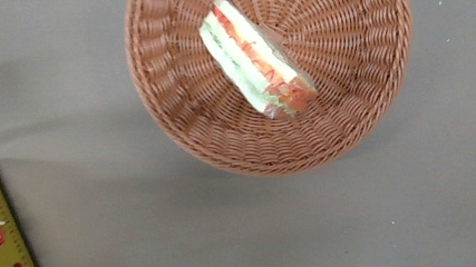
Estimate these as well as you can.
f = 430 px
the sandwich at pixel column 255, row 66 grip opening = 51 millimetres
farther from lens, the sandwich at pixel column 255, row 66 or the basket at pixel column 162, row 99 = the basket
